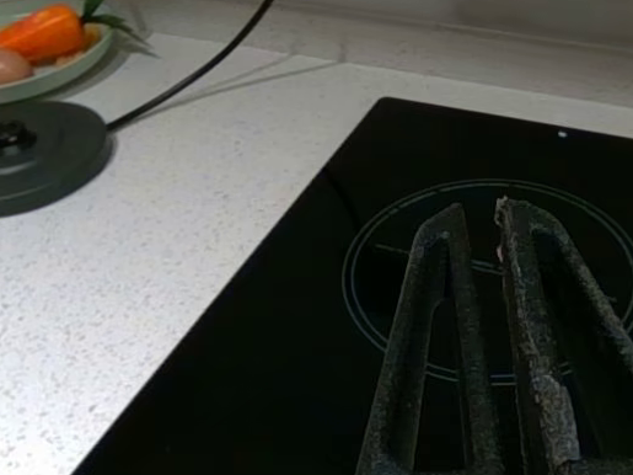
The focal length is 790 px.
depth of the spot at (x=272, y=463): 41.1 centimetres.
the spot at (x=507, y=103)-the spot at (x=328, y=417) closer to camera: The spot at (x=328, y=417).
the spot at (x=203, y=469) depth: 41.3 centimetres.
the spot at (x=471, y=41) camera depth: 67.6 centimetres.
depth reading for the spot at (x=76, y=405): 46.7 centimetres.
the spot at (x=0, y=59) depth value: 73.5 centimetres.
